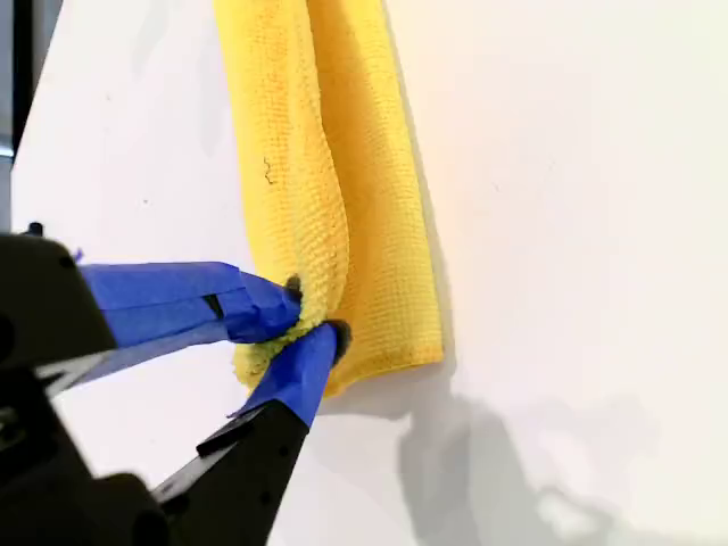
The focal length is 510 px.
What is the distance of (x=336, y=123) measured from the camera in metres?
0.185

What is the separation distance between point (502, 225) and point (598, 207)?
0.030 meters

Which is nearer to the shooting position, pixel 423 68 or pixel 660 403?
pixel 660 403

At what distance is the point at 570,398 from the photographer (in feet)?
0.507

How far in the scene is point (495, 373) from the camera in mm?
171

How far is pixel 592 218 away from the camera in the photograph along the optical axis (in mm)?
152

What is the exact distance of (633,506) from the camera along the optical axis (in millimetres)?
142

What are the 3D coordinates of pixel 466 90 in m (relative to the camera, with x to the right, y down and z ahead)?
(0.035, -0.064, 0.180)

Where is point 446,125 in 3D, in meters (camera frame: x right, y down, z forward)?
(0.028, -0.053, 0.185)

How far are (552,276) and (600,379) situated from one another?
3.3 cm

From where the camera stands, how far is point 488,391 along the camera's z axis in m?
0.172

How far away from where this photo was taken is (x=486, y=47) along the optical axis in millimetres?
176

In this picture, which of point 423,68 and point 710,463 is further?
point 423,68

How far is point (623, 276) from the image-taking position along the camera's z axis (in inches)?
5.74

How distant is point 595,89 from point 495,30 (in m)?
0.043

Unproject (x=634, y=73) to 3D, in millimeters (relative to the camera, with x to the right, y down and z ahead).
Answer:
(74, -55, 144)

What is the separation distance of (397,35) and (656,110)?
0.330ft

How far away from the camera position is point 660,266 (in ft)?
0.459

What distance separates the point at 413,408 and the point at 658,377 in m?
0.085
